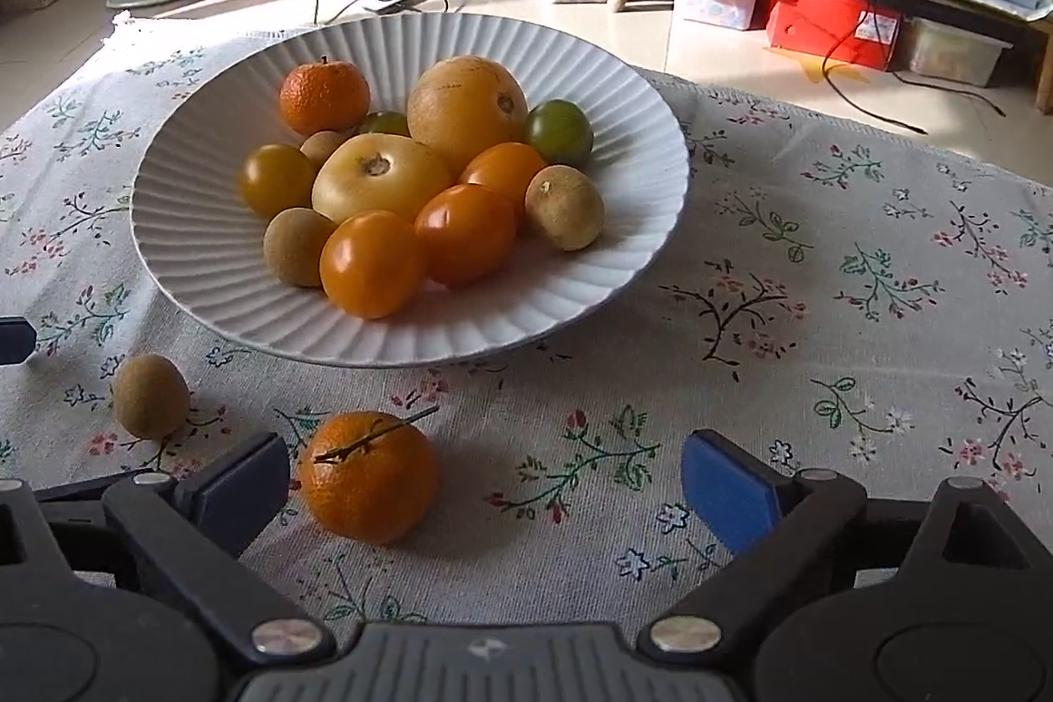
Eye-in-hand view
In the real world, how wide is the small round fruit @ (x=563, y=204), in cm? Reply in plain English.
Answer: The small round fruit @ (x=563, y=204): about 2.8cm.
For this photo, is the big yellow fruit @ (x=468, y=106) or the small round fruit @ (x=563, y=204) closer to the camera? Reply in plain English.
Answer: The small round fruit is closer to the camera.
Can you tell how far the orange tomato @ (x=468, y=225) is from the camera, in cm? Reply in plain English.
Answer: It's roughly 20.4cm from the lens.
